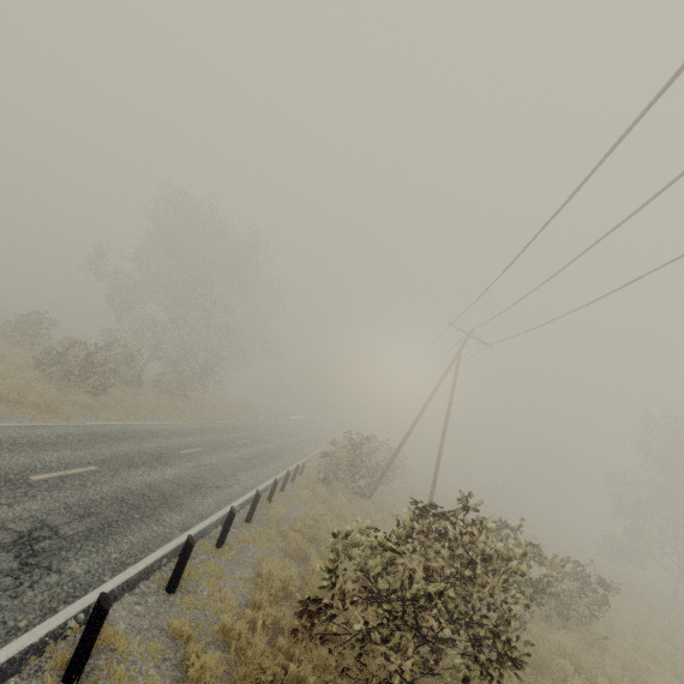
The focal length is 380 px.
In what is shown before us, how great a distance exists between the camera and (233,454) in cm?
1959

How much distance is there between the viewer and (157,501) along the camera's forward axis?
10.3 metres

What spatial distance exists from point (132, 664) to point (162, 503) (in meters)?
5.45

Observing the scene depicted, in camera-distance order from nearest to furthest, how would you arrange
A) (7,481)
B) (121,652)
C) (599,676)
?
1. (121,652)
2. (7,481)
3. (599,676)

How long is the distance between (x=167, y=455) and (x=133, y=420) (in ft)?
20.0

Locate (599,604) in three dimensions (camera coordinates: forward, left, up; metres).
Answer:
(14.45, -9.45, -9.69)

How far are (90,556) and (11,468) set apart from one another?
3770mm

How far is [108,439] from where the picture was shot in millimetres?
13796

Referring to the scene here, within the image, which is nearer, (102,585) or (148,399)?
(102,585)

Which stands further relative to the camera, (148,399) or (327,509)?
(148,399)

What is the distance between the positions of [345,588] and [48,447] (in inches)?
381

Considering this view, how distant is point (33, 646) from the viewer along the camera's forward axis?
4742 millimetres

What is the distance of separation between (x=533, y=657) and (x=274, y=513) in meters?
8.50

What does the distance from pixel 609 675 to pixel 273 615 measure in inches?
394

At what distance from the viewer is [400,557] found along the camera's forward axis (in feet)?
22.0

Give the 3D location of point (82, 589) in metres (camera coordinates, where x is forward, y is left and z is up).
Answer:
(6.01, 4.24, -4.05)

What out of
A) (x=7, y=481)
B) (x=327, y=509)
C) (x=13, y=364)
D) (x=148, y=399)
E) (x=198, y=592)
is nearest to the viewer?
(x=198, y=592)

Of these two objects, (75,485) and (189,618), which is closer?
(189,618)

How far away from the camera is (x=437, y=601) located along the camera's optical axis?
19.9ft

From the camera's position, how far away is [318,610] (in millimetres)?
6522

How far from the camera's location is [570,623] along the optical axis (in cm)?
1442

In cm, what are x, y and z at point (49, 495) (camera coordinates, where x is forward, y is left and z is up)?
(825, 654, -344)
